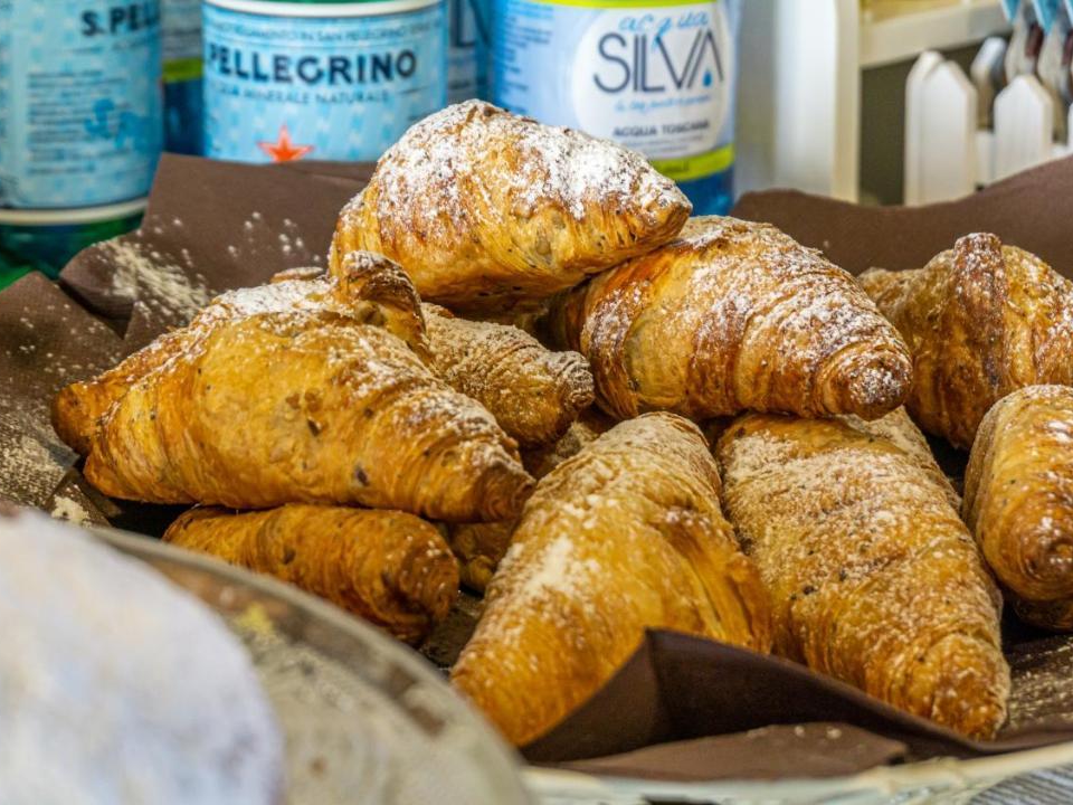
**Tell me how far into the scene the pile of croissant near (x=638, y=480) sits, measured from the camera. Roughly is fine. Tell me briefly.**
It's roughly 75 cm from the lens.

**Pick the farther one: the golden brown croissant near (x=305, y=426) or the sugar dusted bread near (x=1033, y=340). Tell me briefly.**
It's the sugar dusted bread.

